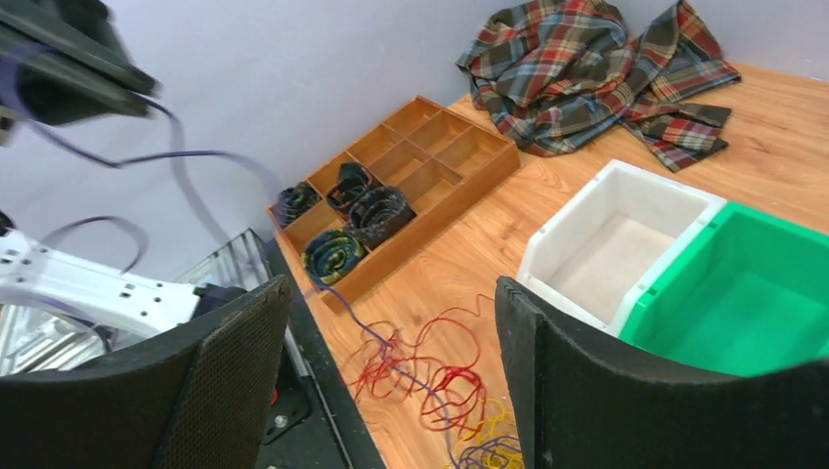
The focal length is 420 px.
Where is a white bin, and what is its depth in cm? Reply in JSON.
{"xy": [608, 243], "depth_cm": 49.3}
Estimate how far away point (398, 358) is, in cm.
50.4
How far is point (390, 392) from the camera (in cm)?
47.9
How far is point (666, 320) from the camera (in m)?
0.409
